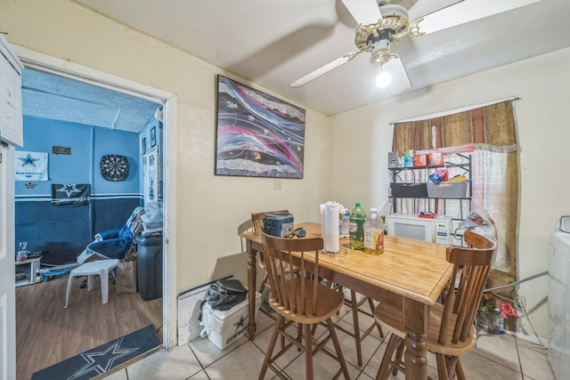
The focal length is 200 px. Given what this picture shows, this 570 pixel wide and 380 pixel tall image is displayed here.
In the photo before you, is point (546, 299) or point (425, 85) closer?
point (546, 299)

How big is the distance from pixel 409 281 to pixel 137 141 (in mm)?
5006

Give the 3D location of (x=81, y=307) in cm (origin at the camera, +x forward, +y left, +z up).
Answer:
(222, 221, -128)

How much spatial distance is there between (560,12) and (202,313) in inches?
134

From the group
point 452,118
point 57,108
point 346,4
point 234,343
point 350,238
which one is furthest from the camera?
point 57,108

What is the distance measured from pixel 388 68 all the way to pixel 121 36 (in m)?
1.92

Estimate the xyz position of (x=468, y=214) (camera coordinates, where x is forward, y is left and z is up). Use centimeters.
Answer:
(204, -183, -25)

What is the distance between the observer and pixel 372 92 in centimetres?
242

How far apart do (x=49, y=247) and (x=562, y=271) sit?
5761mm

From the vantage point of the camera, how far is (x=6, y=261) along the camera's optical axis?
3.46 ft

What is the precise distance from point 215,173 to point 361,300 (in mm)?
2109

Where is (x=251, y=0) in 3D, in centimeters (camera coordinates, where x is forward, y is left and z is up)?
(127, 21, 118)

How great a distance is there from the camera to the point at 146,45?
5.15 feet

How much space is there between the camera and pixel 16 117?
1.04 m

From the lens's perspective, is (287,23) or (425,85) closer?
(287,23)

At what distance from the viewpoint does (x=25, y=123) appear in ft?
10.3

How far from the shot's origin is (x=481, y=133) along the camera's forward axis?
1979 mm

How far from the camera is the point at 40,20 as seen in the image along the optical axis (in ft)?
3.93

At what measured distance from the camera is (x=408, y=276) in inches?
38.3

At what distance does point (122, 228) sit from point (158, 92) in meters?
3.19

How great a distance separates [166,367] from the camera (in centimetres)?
149

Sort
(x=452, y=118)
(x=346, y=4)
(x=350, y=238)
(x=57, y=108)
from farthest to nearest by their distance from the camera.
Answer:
(x=57, y=108)
(x=452, y=118)
(x=350, y=238)
(x=346, y=4)

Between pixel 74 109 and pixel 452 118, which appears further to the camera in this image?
pixel 74 109
